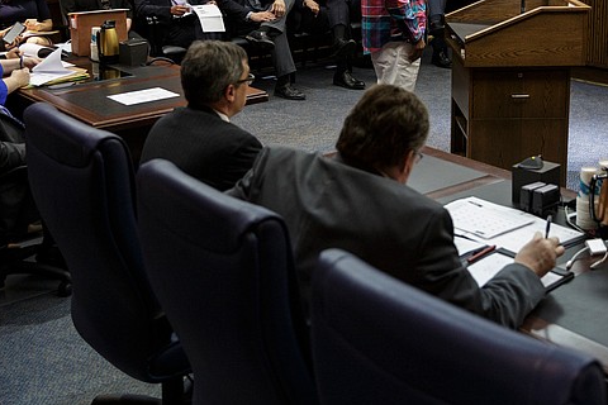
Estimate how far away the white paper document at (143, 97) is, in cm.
392.8
